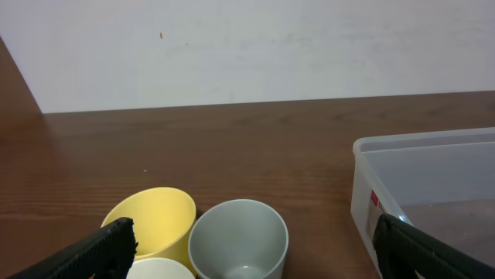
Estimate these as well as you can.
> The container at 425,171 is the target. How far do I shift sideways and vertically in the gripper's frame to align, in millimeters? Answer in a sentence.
It's 206 millimetres to the right and 89 millimetres down in the gripper's frame.
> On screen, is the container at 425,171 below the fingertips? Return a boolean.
False.
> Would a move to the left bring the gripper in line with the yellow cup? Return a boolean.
True
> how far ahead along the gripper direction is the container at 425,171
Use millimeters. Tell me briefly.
175 millimetres.
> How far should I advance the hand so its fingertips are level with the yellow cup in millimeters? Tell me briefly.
126 millimetres in the pointing direction.
